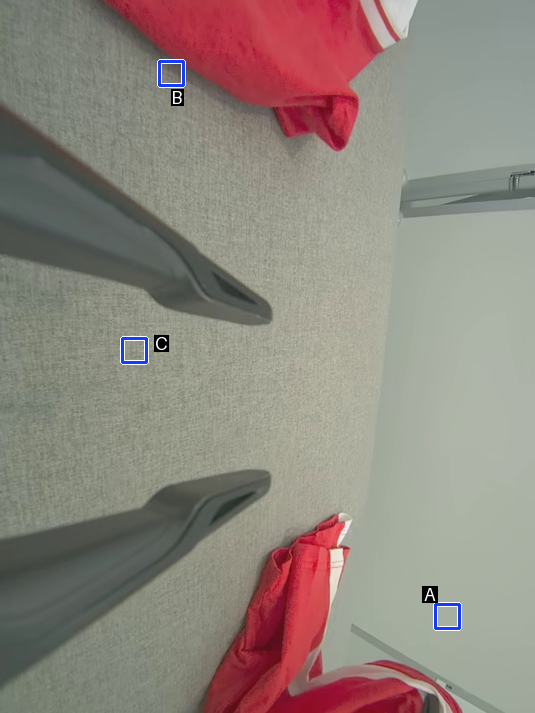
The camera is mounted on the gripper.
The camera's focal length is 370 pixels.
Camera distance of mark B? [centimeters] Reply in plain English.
Approximately 17.1 cm.

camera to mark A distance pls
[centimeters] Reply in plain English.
About 68.4 cm from the camera.

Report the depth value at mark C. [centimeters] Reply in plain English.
Mark C sits about 17.6 cm away.

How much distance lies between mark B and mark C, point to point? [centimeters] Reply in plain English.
Around 12.7 cm.

